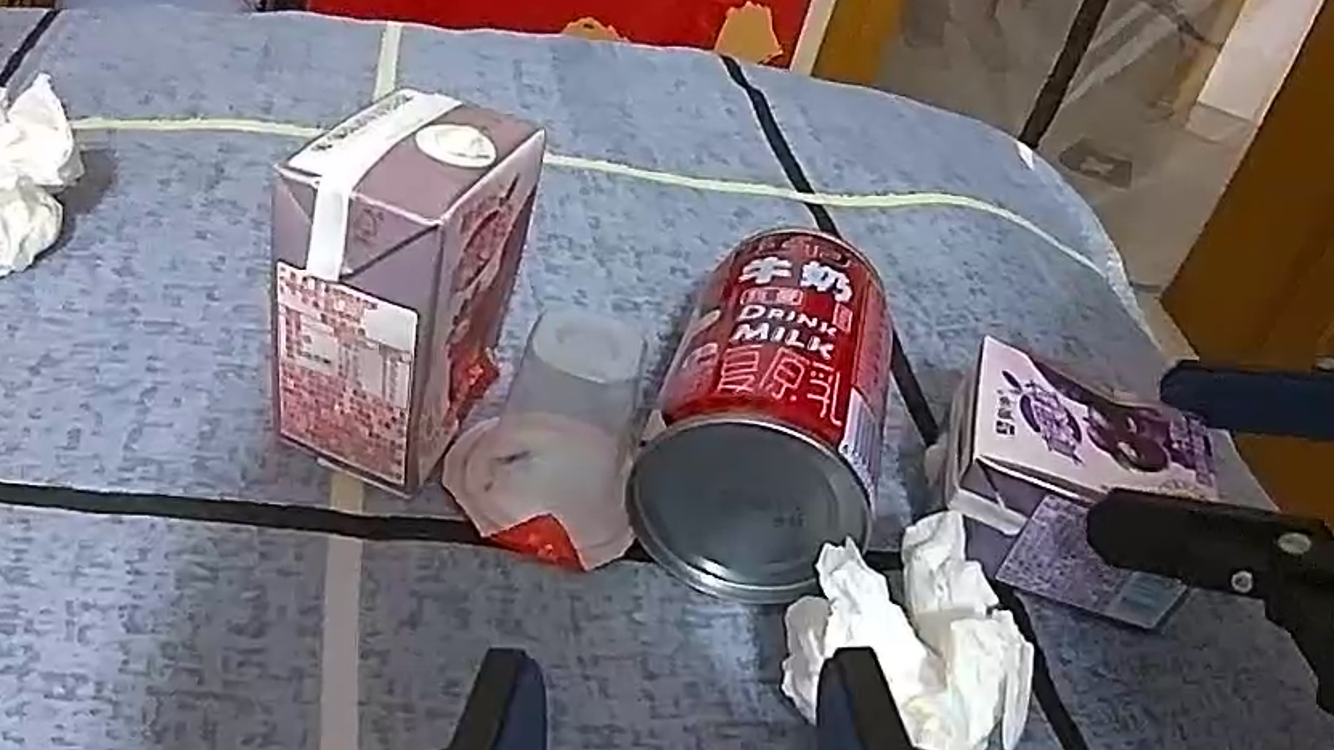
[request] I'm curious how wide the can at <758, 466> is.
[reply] 4.7 centimeters
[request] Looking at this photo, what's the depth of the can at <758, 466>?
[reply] 19.4 centimeters
